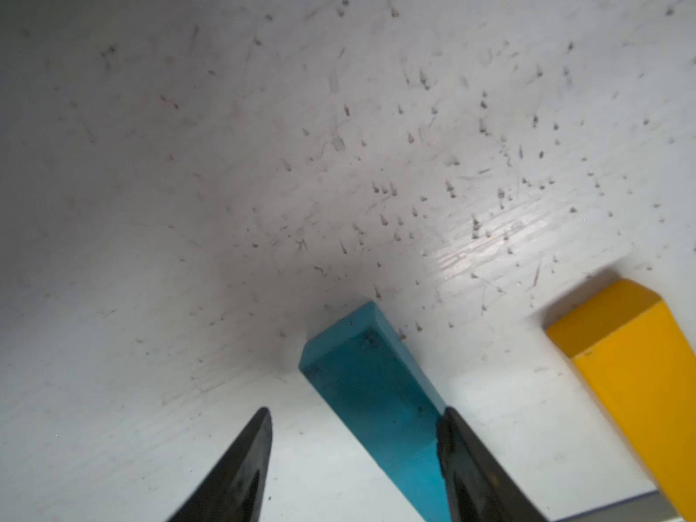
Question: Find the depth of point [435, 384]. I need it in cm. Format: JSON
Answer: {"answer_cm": 11.1}

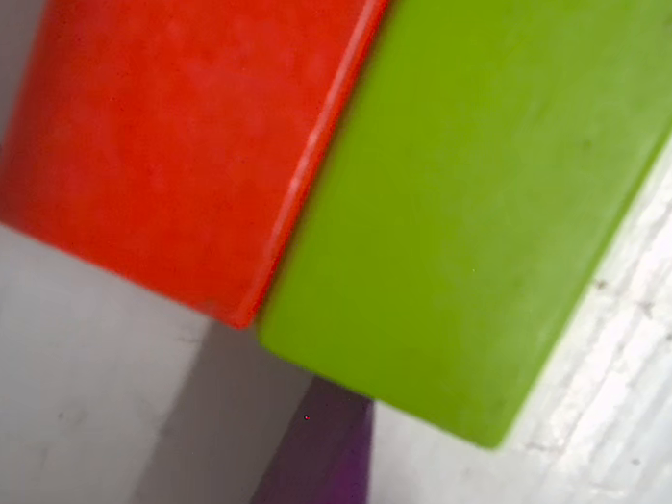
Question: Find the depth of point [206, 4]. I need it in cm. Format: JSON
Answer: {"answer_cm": 5.9}

